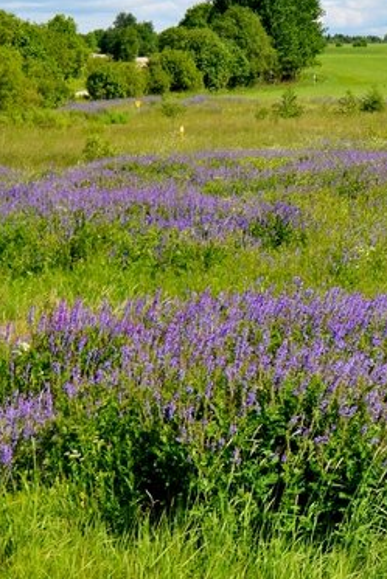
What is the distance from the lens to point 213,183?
1387cm

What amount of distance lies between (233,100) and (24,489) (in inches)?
1956

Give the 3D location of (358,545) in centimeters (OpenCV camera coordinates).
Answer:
(60, 93, 384)

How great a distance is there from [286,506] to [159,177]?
456 inches

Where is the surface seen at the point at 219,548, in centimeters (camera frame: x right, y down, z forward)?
(9, 87, 359)

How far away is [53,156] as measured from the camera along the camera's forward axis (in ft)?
77.2

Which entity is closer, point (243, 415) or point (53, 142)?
point (243, 415)

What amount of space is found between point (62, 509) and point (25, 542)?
1.20 feet

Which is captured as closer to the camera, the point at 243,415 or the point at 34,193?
the point at 243,415

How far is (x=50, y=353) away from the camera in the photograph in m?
5.33

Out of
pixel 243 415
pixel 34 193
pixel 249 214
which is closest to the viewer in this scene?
pixel 243 415

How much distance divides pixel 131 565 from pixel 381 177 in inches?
425

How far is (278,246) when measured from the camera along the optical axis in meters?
10.0

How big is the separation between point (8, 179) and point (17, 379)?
35.3 feet

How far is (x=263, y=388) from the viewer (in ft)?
14.7

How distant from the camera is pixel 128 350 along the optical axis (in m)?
4.95

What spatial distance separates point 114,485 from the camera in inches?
169

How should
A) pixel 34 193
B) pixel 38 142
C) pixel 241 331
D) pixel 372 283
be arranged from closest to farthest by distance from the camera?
pixel 241 331
pixel 372 283
pixel 34 193
pixel 38 142

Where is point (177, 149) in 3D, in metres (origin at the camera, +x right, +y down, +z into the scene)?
(-0.39, -3.42, 24.73)

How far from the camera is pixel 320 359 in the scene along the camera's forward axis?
479cm

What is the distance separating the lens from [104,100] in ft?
187

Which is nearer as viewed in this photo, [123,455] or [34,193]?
[123,455]

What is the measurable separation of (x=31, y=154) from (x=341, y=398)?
20.3 metres
